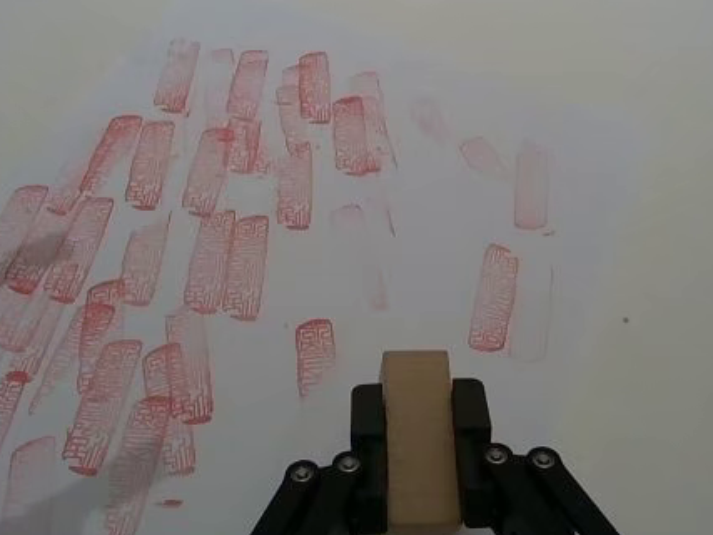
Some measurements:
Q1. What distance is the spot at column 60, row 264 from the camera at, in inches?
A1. Roughly 8.2 inches

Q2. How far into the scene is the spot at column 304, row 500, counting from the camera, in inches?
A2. Roughly 5.7 inches

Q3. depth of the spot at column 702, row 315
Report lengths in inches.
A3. Roughly 7.9 inches

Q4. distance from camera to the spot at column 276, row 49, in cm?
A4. Roughly 24.5 centimetres

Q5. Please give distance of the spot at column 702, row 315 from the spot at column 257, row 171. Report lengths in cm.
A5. Roughly 15.1 centimetres

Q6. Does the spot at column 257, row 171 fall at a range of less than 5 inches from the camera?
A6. No

